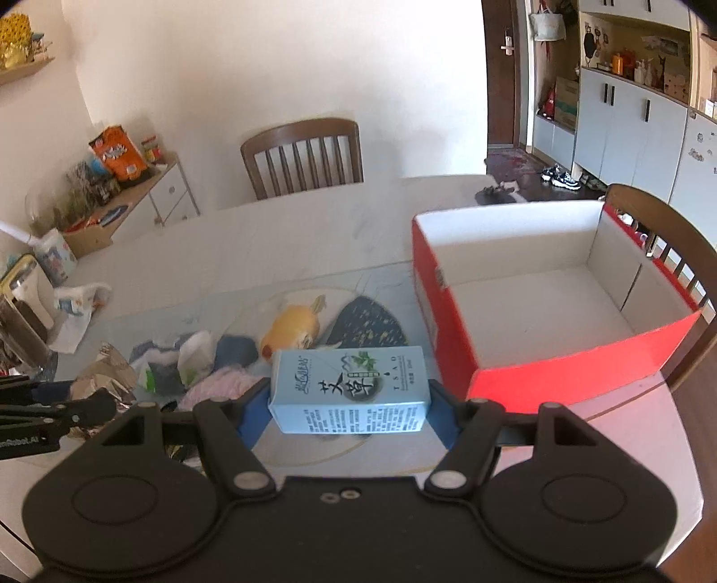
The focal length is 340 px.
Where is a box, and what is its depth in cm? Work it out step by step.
Pixel: (347, 391)
Edge pixels: (271, 393), (428, 388)
Apparent size = sqrt((428 - 271)**2 + (393 - 388)**2) = 157 px
Physical size ~ 6.1 cm
Depth = focal length * physical size / apparent size = 340 * 6.1 / 157 = 13.2 cm
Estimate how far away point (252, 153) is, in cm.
111.4
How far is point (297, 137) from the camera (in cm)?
111.7
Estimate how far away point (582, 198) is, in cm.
194.0
